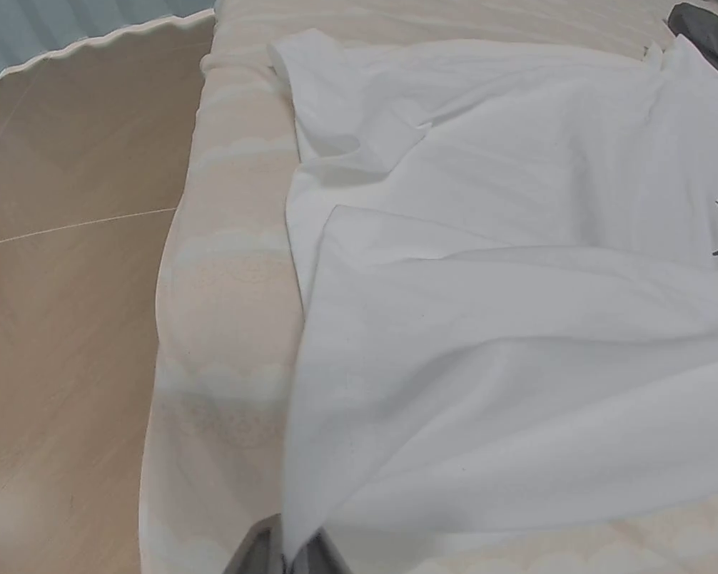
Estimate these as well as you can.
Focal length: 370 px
1. How far does the spot at pixel (46,126) lie from the point of view of this shot?
a. 8.7 inches
b. 17.3 inches
c. 67.7 inches
d. 34.2 inches
d
2. What's the range from the camera to the spot at pixel (232,528)?
a. 2.9 inches
b. 12.1 inches
c. 4.6 inches
d. 7.5 inches
c
3. Please determine whether the spot at pixel (467,523) is closer to the camera than the spot at pixel (175,430).
a. No
b. Yes
b
